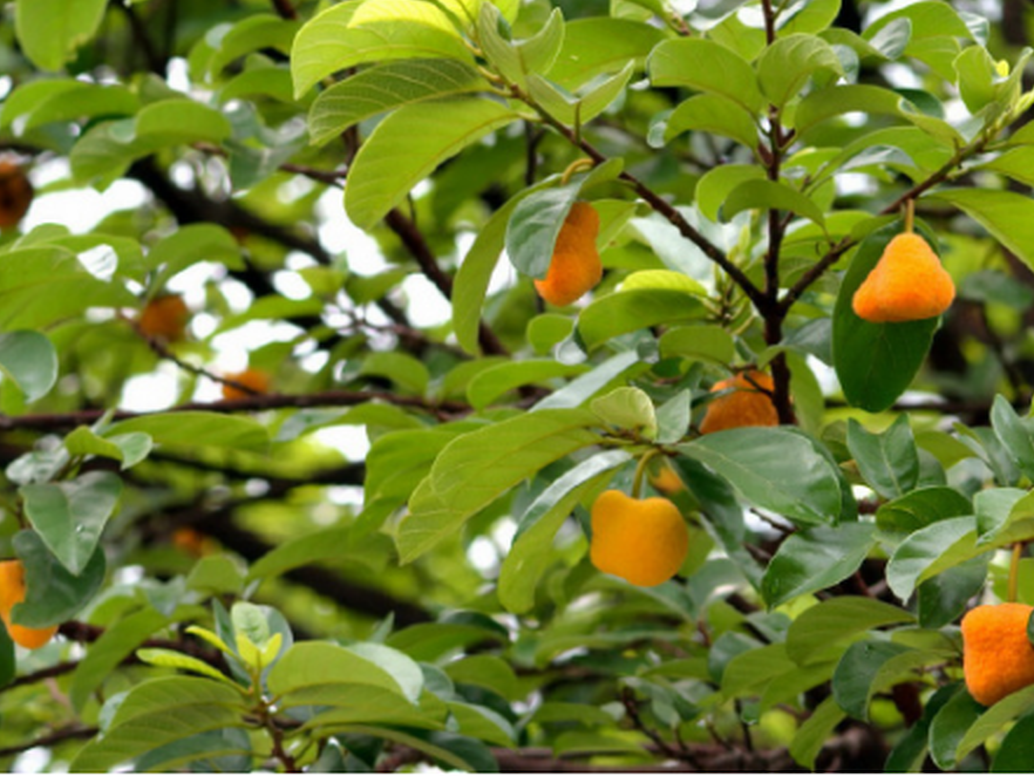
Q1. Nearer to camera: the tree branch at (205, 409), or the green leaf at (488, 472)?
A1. The green leaf

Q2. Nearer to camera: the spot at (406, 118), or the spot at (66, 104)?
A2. The spot at (406, 118)

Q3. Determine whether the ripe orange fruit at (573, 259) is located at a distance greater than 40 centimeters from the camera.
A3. Yes

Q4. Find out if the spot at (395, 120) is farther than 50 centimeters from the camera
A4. Yes

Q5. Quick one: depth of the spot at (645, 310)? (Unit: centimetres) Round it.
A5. 112 centimeters

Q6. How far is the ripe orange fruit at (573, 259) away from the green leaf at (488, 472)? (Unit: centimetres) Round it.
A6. 10 centimeters

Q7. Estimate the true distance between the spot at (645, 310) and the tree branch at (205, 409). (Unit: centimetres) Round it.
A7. 43 centimeters

